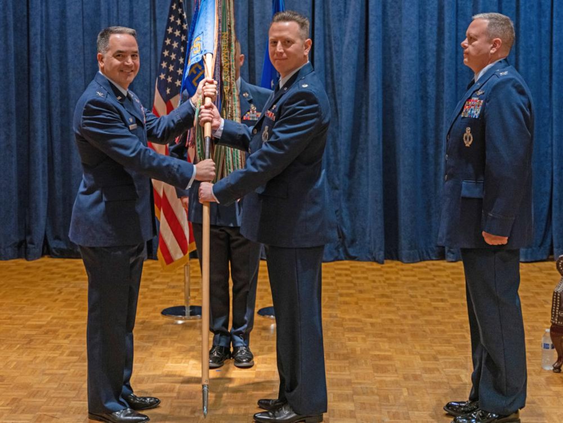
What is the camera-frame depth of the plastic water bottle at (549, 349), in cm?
397.5
